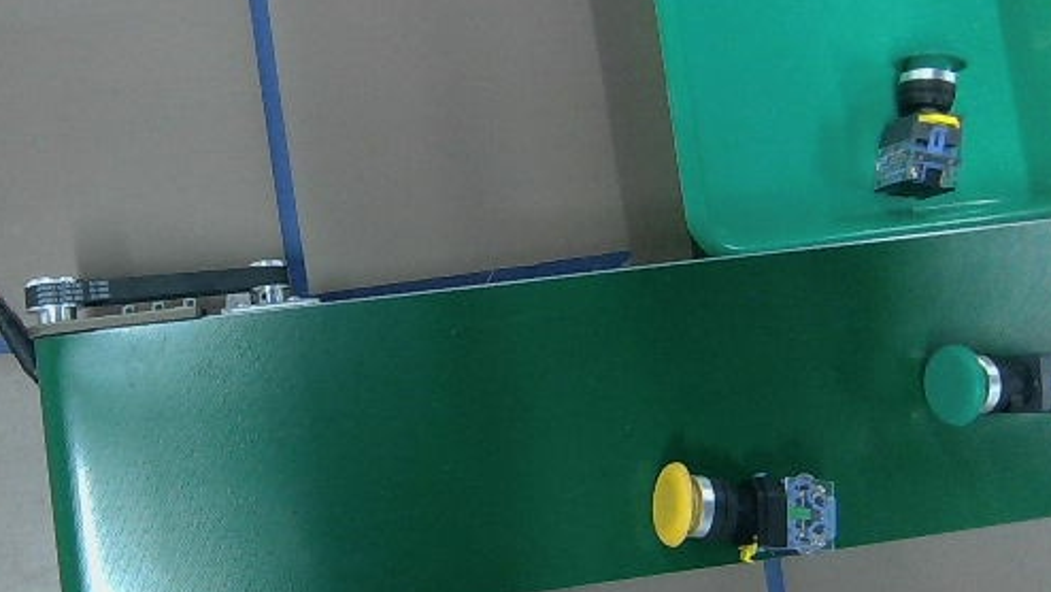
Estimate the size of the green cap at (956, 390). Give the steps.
Actual size ≈ 3.8 cm
Edge pixels: (956, 346), (956, 424)
Size in the image = 424 - 346 = 78 px
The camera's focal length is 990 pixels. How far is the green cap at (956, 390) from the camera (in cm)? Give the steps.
Distance = focal length * actual size / size in the image = 990 * 3.8 / 78 = 48.2 cm
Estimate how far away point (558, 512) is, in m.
0.47
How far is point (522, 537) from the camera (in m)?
0.46
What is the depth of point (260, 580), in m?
0.46
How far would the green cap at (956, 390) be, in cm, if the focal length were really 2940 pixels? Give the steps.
Distance = focal length * actual size / size in the image = 2940 * 3.8 / 78 = 143.2 cm
